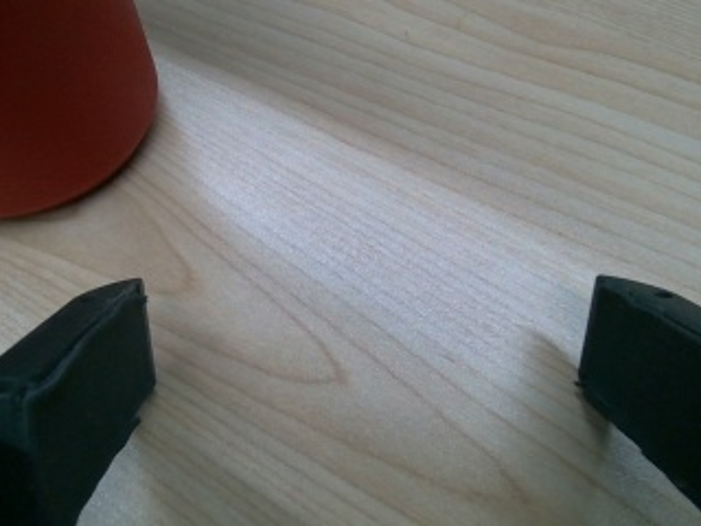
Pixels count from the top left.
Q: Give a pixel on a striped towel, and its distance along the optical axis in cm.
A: Not visible.
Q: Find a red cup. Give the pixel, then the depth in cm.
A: column 1, row 99, 8.5 cm
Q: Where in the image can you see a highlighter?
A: Highlighter not found.
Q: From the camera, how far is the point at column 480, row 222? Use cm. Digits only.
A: 11.8
